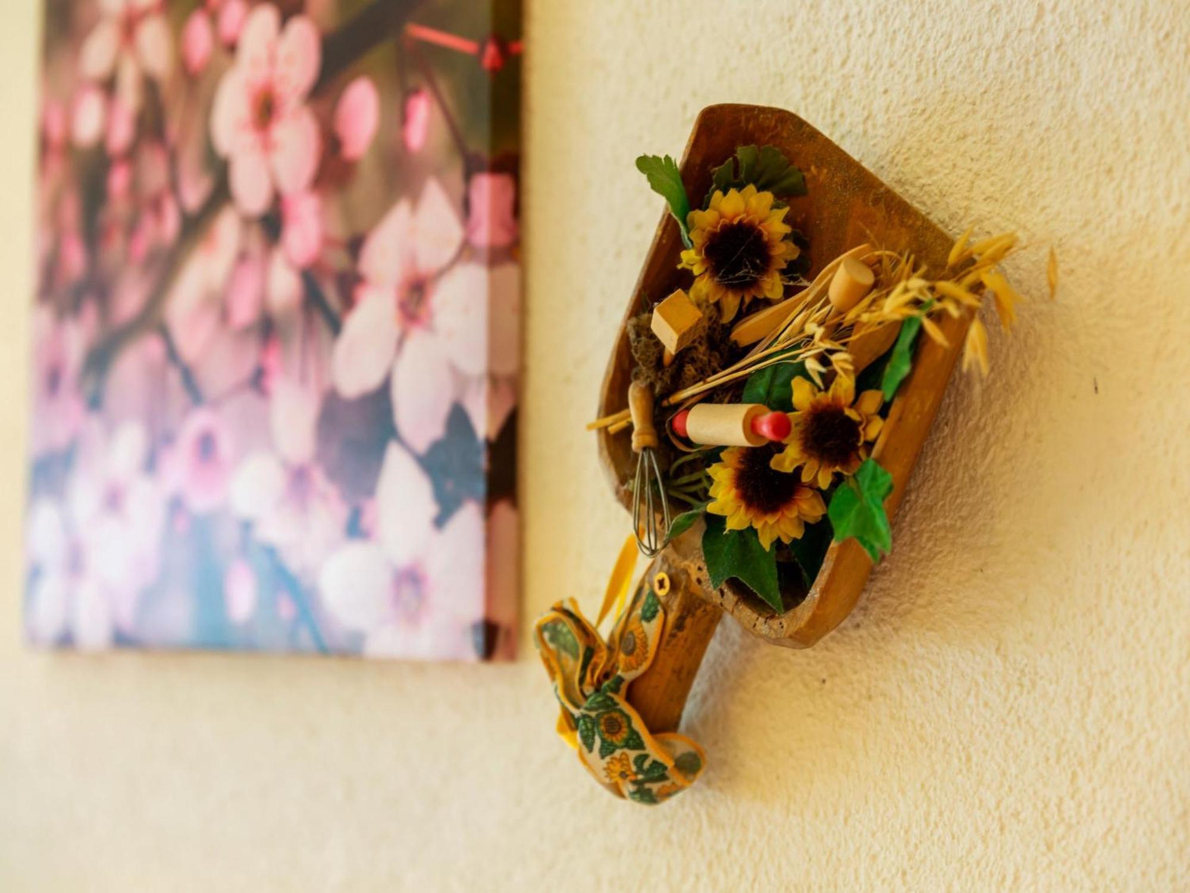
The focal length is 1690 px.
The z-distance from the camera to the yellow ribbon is 766 mm.
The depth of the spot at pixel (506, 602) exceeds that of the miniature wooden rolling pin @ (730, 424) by 228 mm.
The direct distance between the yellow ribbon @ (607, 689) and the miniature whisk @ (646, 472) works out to 109 mm.
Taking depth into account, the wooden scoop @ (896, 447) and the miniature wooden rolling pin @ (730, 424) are 66 mm apart.
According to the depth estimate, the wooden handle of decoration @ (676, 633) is 758 mm from the camera.
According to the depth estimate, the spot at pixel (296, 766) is 1002 mm from the camera.
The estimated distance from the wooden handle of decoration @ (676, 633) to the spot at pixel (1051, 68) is 289 mm.
